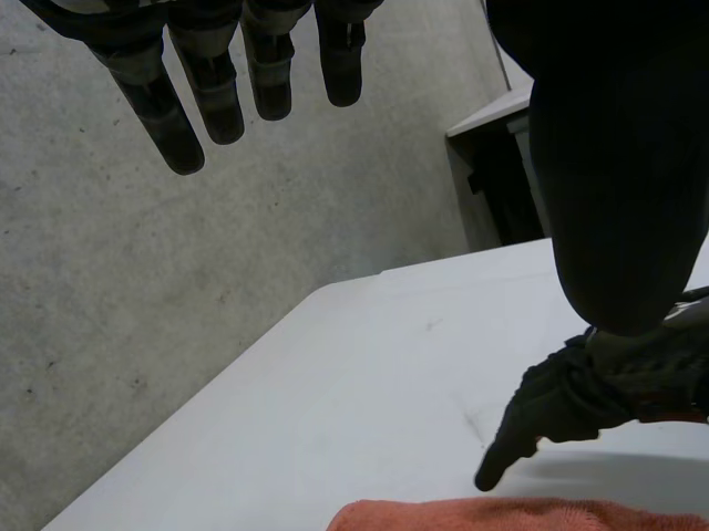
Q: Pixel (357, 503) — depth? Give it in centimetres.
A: 31.8 centimetres
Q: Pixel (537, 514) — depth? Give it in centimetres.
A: 25.2 centimetres
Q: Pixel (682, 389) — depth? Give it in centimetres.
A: 17.1 centimetres
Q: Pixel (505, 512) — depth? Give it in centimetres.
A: 26.0 centimetres
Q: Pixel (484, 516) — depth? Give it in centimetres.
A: 26.5 centimetres
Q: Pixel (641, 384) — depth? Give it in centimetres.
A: 18.2 centimetres
